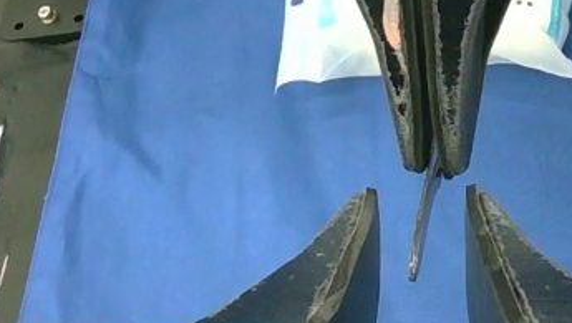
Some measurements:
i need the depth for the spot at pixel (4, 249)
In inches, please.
Roughly 16.3 in.
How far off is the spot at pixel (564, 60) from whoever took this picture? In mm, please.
The depth is 329 mm.
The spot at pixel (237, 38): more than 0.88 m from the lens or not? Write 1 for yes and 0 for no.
0
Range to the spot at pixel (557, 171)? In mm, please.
331 mm, roughly.
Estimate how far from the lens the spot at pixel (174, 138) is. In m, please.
0.412 m, roughly.
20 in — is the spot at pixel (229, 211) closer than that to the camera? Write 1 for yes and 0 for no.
1
